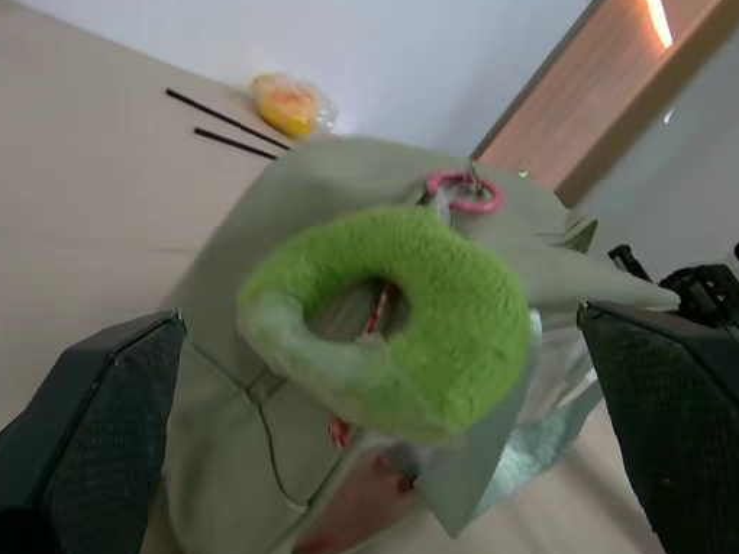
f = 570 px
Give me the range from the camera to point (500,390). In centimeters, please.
about 12.2 centimeters
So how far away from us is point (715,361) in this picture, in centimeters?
about 7.3 centimeters
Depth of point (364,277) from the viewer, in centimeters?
about 14.0 centimeters
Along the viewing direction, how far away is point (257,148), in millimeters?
about 613 millimeters
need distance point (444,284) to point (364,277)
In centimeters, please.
about 2.2 centimeters
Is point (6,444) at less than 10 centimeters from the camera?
yep
